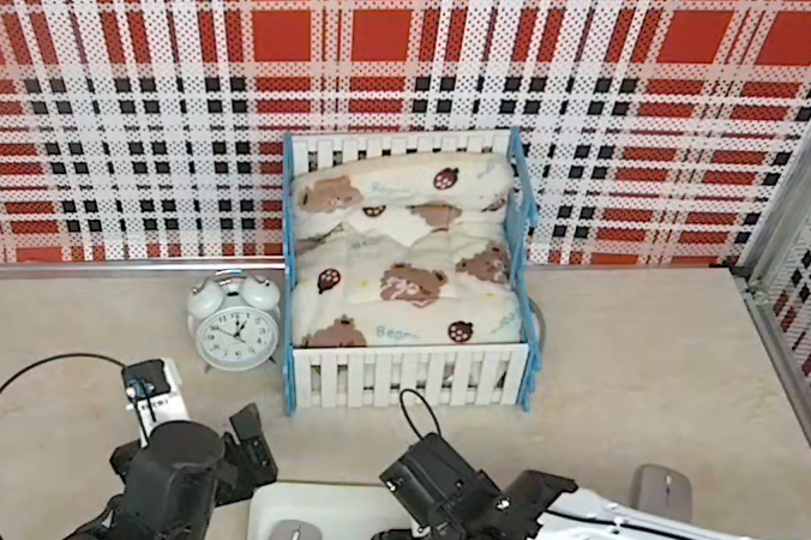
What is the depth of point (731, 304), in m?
1.21
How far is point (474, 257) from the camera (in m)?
1.12
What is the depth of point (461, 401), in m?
1.07
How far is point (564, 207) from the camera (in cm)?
121.4
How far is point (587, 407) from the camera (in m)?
1.11
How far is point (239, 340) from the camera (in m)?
1.08
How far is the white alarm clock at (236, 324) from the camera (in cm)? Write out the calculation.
Edge pixels: (191, 324), (282, 324)
Real span ≈ 11.0 cm
Span in the image = 282 − 191 = 91 px
Focal length ≈ 880 px
Distance from the camera = focal length × real span / span in the image = 880 × 11.0 / 91 = 106.4 cm
